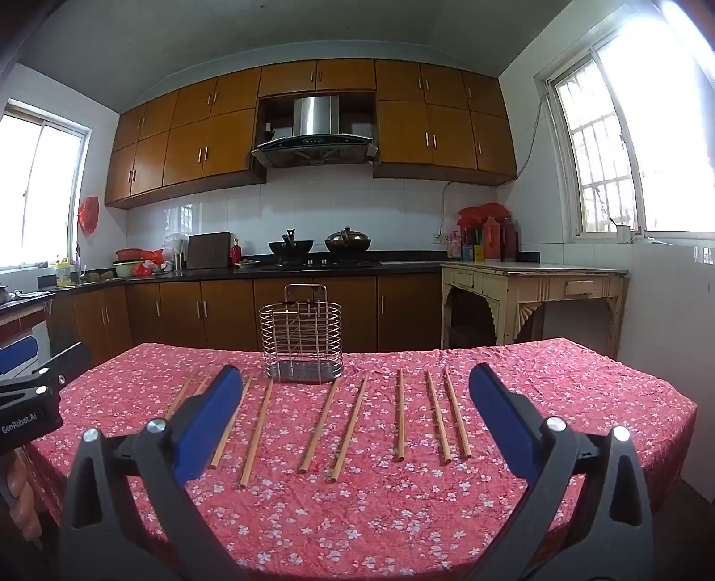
Input: Estimate how far from the lens the spot at column 515, row 219 is.
A) 1.3 m
B) 1.9 m
Output: B
Input: What is the depth value of the spot at column 456, row 364?
A) 1.1 m
B) 0.5 m
C) 0.8 m
Output: B
Input: i need the depth for the spot at column 387, row 206
A) 1.1 m
B) 2.1 m
Output: B
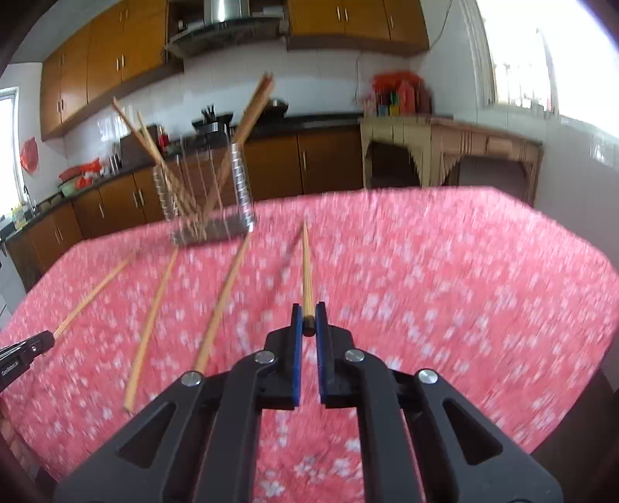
Input: Estimate how far from the lens the spot at column 280, row 247 is.
A) 0.3 m
B) 2.0 m
C) 1.1 m
D) 0.6 m
Output: A
Input: What is the depth value of the spot at column 496, row 239?
A) 0.2 m
B) 0.3 m
C) 0.1 m
Output: B
Input: i need the depth for the spot at column 151, row 174
A) 0.4 m
B) 1.2 m
C) 0.9 m
D) 0.6 m
Output: B
